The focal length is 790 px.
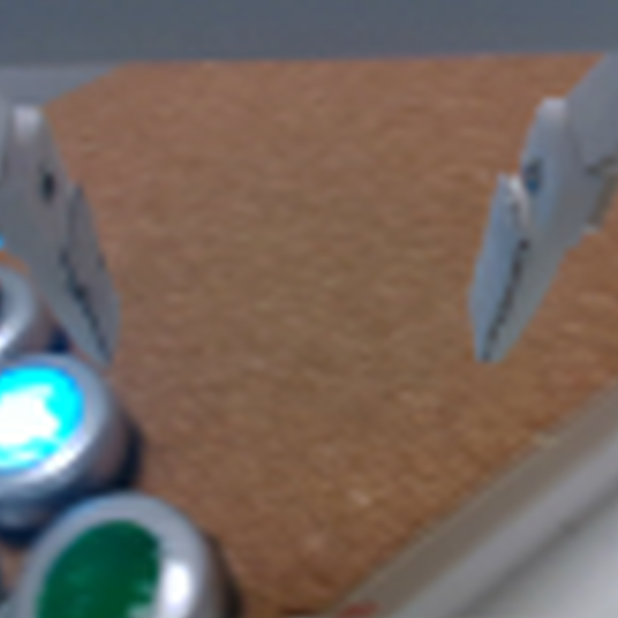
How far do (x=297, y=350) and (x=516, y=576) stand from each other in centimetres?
13.3

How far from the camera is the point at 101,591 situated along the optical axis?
24.5cm

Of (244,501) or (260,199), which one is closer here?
(244,501)

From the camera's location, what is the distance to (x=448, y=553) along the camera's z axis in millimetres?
264

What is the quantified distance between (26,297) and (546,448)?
0.737 ft

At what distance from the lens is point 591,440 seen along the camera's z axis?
27.8 cm

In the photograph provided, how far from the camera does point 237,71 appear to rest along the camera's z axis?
49.8cm

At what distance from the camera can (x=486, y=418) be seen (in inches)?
11.86

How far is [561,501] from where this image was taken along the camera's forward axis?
266 millimetres

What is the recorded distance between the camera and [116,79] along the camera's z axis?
1.713ft

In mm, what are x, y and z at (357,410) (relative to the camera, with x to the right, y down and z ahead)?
(20, 41, 317)

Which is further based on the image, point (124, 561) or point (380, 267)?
point (380, 267)

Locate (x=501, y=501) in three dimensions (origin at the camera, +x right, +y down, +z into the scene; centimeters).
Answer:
(6.6, 6.6, 27.4)

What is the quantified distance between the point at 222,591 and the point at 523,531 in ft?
0.33

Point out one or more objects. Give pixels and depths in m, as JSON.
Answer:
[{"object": "blue button", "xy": [33, 418], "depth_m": 0.291}, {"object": "green round button", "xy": [109, 576], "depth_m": 0.247}]

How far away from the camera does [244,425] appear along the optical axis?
0.32 m

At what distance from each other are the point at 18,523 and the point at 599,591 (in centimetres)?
19.9

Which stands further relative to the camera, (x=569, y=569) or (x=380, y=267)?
(x=380, y=267)
